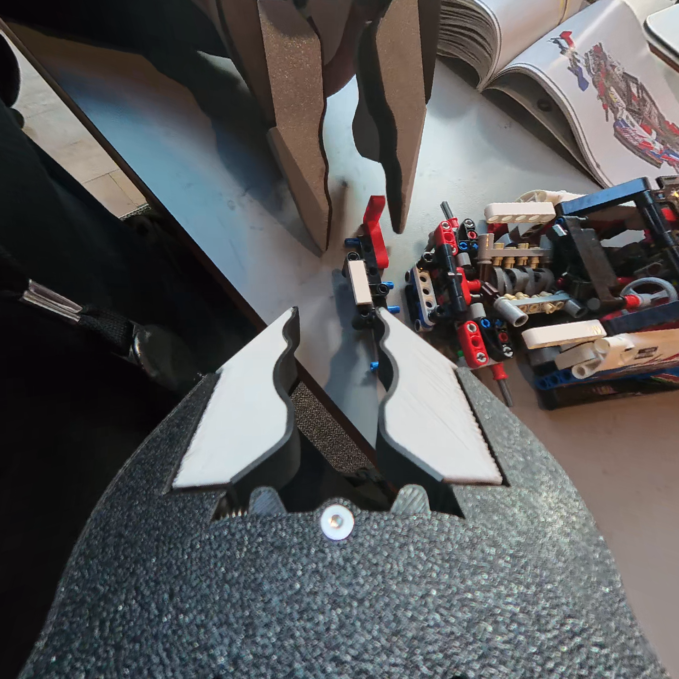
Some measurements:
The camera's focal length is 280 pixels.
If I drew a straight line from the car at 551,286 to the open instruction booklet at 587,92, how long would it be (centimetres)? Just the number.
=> 22.0
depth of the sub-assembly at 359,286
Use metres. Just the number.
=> 0.149
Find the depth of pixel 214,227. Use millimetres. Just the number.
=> 170
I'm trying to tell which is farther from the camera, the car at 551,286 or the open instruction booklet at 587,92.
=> open instruction booklet
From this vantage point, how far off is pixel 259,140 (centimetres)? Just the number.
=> 19.6
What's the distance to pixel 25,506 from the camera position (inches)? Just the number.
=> 3.8
